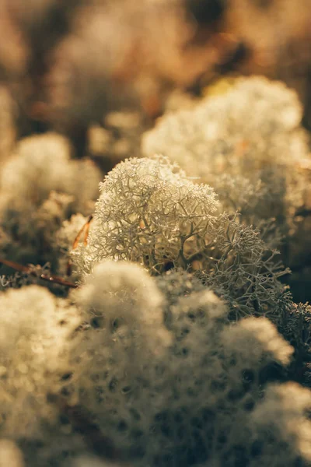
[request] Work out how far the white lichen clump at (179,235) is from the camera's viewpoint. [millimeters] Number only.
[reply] 278
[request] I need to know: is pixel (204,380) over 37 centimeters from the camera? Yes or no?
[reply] No
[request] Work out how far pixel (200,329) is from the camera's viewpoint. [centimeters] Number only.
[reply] 23.2
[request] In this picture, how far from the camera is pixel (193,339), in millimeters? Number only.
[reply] 230
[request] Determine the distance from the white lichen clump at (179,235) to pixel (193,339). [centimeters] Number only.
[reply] 5.9
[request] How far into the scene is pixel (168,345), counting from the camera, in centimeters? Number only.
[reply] 22.7
